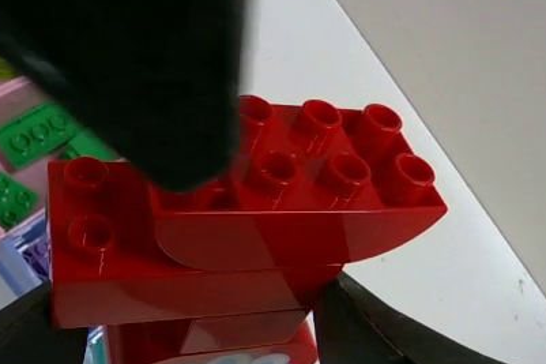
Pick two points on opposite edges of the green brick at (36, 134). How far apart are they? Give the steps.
Real size ~ 3.2 cm
Edge pixels: (25, 113), (47, 153)
Size in pixels = sqrt((47 - 25)**2 + (153 - 113)**2) = 46 px
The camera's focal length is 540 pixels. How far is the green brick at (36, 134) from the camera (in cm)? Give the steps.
Depth = focal length * real size / size in pixels = 540 * 3.2 / 46 = 37.6 cm
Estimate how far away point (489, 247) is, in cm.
59.7
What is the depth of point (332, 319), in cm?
12.1
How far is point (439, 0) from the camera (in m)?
0.501
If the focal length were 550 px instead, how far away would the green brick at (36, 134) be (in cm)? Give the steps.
Depth = focal length * real size / size in pixels = 550 * 3.2 / 46 = 38.3 cm
